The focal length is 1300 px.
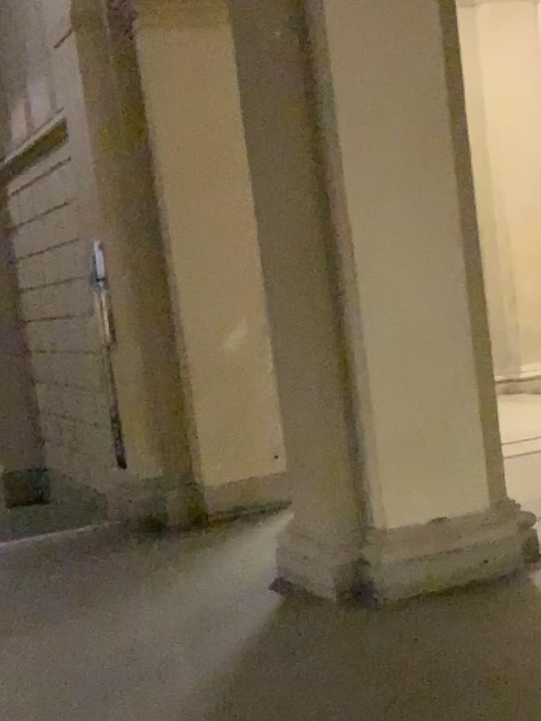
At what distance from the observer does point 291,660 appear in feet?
15.8

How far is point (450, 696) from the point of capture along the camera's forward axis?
4.19 m

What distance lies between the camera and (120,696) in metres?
4.66

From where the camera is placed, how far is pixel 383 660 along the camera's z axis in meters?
4.67
